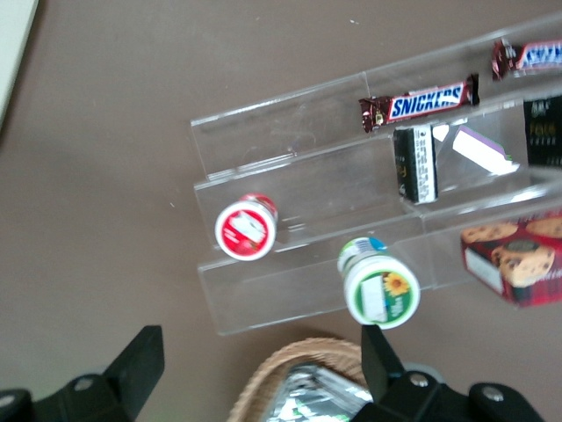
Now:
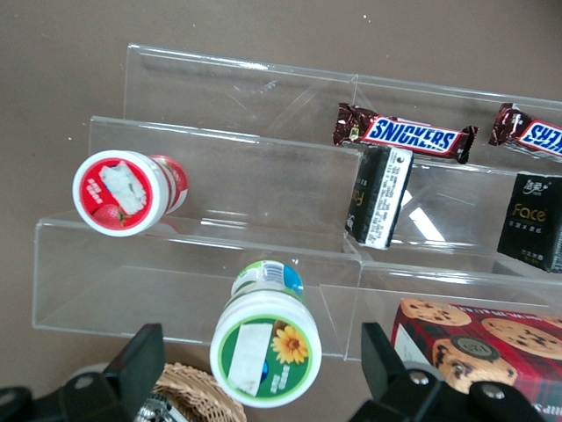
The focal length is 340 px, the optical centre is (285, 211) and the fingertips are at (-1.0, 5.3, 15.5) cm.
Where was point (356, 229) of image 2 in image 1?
[408, 194]
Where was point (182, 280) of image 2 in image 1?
[301, 273]
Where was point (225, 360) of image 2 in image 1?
[359, 306]
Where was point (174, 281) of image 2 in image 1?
[296, 276]
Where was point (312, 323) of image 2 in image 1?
[403, 266]
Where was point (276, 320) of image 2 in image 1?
[381, 272]
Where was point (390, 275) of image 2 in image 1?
[446, 218]
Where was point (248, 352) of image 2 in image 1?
[371, 297]
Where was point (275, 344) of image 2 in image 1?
[386, 286]
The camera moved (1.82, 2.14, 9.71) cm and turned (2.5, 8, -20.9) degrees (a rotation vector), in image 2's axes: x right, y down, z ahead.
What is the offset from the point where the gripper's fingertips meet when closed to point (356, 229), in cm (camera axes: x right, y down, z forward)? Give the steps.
Match in image 1: (408, 194)
Lens distortion: small
Without the rotation = (408, 194) rotated by (-2.5, -8, 20.9) degrees = (353, 244)
Parallax in y = 244 - 229 = 15 px
Pixels from centre = 244 - 211 = 33 px
Depth = (focal length * move down - pixels from centre * move ahead) / parallax = (340 * 2.14 - 33 * 9.71) / 15 = (727.6 - 320.43) / 15 = 407.17 / 15 = 27.1 cm
Right of the camera = (x - centre x) * depth / focal length = (356 - 285) * 27.1 / 340 = 5.7 cm
Down from the camera = (y - centre y) * depth / focal length = (229 - 211) * 27.1 / 340 = 1.4 cm
Offset = (right, down, depth) - fingertips = (5.7, 1.4, 27.1) - (-1.0, 5.3, 15.5) = (6.7, -3.9, 11.6) cm
Between the fingers? no
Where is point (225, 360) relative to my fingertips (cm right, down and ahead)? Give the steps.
Match in image 1: (359, 306)
Lens distortion: small
Without the rotation = (359, 306) rotated by (-2.5, -8, 20.9) degrees = (271, 332)
Parallax in x = 271 - 225 = 46 px
Pixels from centre = 271 - 285 = -14 px
Depth = (focal length * move right - pixels from centre * move ahead) / parallax = (340 * 1.82 - (-14) * 9.71) / 46 = (618.8 - (-135.94)) / 46 = 754.74 / 46 = 16.4 cm
Right of the camera = (x - centre x) * depth / focal length = (225 - 285) * 16.4 / 340 = -2.9 cm
Down from the camera = (y - centre y) * depth / focal length = (360 - 211) * 16.4 / 340 = 7.2 cm
Offset = (right, down, depth) - fingertips = (-2.9, 7.2, 16.4) - (-1.0, 5.3, 15.5) = (-1.9, 1.9, 0.9) cm
Between the fingers? no
